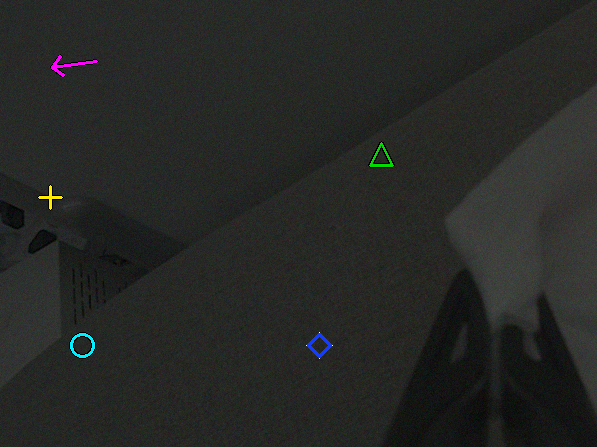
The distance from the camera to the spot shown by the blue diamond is 25.7cm.
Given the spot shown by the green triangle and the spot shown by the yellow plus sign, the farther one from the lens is the spot shown by the yellow plus sign.
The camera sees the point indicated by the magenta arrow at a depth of 48.7cm.
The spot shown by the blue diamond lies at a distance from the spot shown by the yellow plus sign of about 41.2cm.
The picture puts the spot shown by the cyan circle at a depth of 36.2cm.
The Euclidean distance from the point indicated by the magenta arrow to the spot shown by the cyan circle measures 22.4cm.
